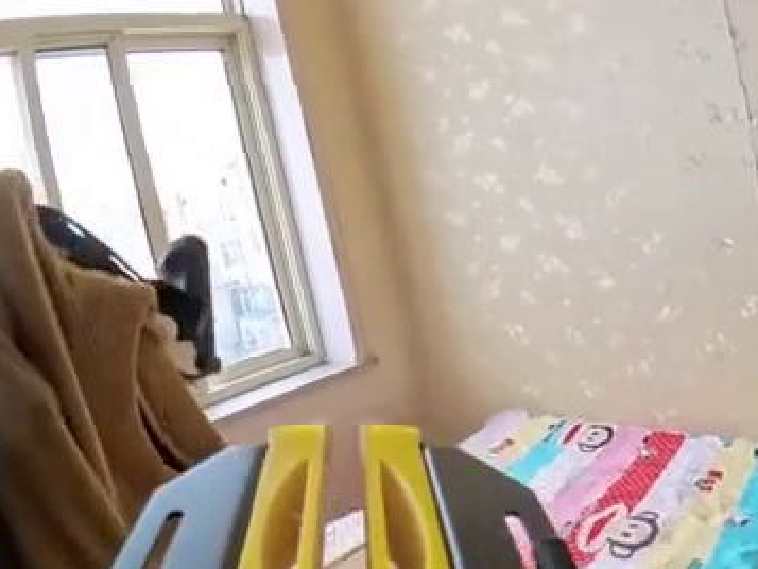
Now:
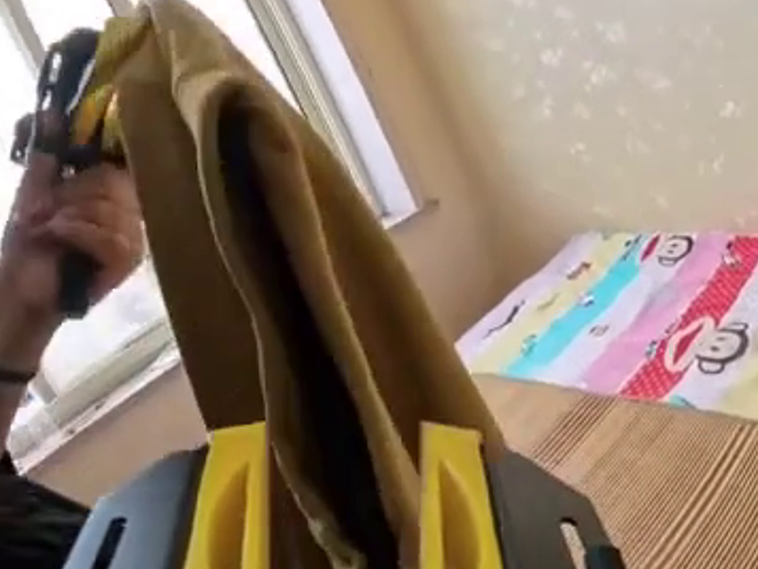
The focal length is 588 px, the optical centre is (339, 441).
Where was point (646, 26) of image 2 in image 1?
[602, 228]
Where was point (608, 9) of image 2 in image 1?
[570, 207]
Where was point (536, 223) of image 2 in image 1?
[466, 395]
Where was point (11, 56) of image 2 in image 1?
[14, 120]
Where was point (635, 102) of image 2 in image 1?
[580, 296]
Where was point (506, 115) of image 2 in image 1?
[456, 288]
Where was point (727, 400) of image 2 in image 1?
out of view
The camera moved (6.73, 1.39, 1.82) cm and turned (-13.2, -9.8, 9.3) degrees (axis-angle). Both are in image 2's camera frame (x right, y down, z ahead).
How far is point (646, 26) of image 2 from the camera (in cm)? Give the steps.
In image 1: (602, 228)
Lens distortion: too large to triangulate
Depth: about 136.1 cm
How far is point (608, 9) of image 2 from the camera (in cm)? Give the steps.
In image 1: (570, 207)
Lens distortion: too large to triangulate
Depth: about 141.3 cm
